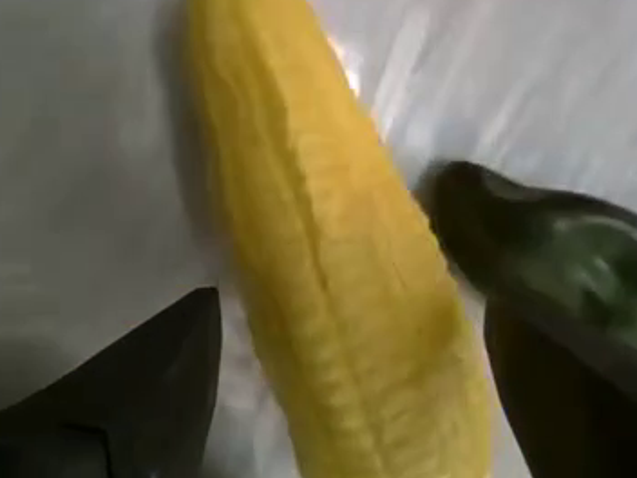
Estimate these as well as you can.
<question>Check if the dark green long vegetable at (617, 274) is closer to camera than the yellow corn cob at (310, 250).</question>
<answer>No</answer>
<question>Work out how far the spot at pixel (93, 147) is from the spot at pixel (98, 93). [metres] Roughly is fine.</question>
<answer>Around 0.01 m</answer>
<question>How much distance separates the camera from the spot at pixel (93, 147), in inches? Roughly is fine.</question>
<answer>Around 5 in</answer>
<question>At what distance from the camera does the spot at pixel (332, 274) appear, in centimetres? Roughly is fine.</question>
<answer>Around 10 cm</answer>
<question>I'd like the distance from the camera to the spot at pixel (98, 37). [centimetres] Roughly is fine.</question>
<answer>Around 12 cm</answer>
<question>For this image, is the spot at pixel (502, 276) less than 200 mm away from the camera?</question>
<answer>Yes</answer>
